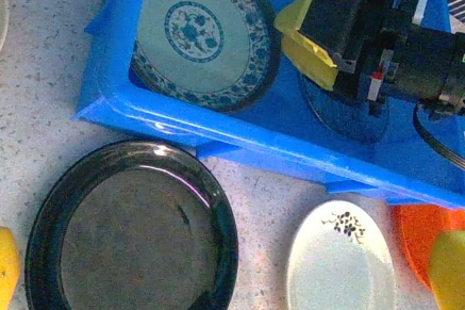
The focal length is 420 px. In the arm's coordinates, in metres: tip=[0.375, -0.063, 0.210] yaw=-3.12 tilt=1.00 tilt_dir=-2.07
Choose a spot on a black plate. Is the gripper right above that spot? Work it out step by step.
Black plate: at (132, 265)
Spot straight below the gripper: (26, 249)
Gap right in the picture: about 0.073 m
Gap up in the picture: about -0.010 m
Picture right, in the arm's axes = (cos(yaw), sin(yaw)) = (cos(-3.12), sin(-3.12)) = (-1.000, -0.022)
Picture up, in the arm's axes = (-sin(yaw), cos(yaw)) = (0.022, -1.000)
Move = gap right * picture right + gap up * picture up = 0.073 * (-1.000, -0.022) + (-0.010) * (0.022, -1.000) = (-0.073, 0.008) m
Target = tip + move = (0.375, -0.063) + (-0.073, 0.008) = (0.302, -0.055) m
Length of the move = sqrt((-0.073)^2 + 0.008^2) = 0.073 m
Lined up (within 0.02 m)? 0.073 >= 0.02, so no
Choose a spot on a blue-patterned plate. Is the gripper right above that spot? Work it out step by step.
Blue-patterned plate: at (208, 42)
Spot straight below the gripper: (26, 249)
Gap right in the picture: about 0.121 m
Gap up in the picture: about 0.166 m
Picture right, in the arm's axes = (cos(yaw), sin(yaw)) = (cos(-3.12), sin(-3.12)) = (-1.000, -0.022)
Picture up, in the arm's axes = (-sin(yaw), cos(yaw)) = (0.022, -1.000)
Move = gap right * picture right + gap up * picture up = 0.121 * (-1.000, -0.022) + 0.166 * (0.022, -1.000) = (-0.117, -0.169) m
Target = tip + move = (0.375, -0.063) + (-0.117, -0.169) = (0.258, -0.232) m
Length of the move = sqrt((-0.117)^2 + (-0.169)^2) = 0.206 m
Lined up (within 0.02 m)? 0.206 >= 0.02, so no
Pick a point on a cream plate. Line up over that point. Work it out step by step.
Cream plate: at (339, 265)
Spot straight below the gripper: (26, 249)
Gap right in the picture: about 0.290 m
Gap up in the picture: about -0.012 m
Picture right, in the arm's axes = (cos(yaw), sin(yaw)) = (cos(-3.12), sin(-3.12)) = (-1.000, -0.022)
Picture up, in the arm's axes = (-sin(yaw), cos(yaw)) = (0.022, -1.000)
Move = gap right * picture right + gap up * picture up = 0.290 * (-1.000, -0.022) + (-0.012) * (0.022, -1.000) = (-0.290, 0.006) m
Target = tip + move = (0.375, -0.063) + (-0.290, 0.006) = (0.085, -0.057) m
Length of the move = sqrt((-0.290)^2 + 0.006^2) = 0.290 m
Already lined up (within 0.02 m)? 0.290 >= 0.02, so no
